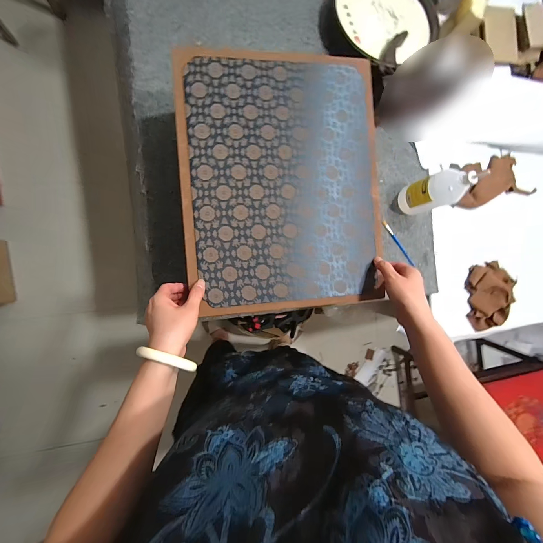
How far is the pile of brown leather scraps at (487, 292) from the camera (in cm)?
75.1
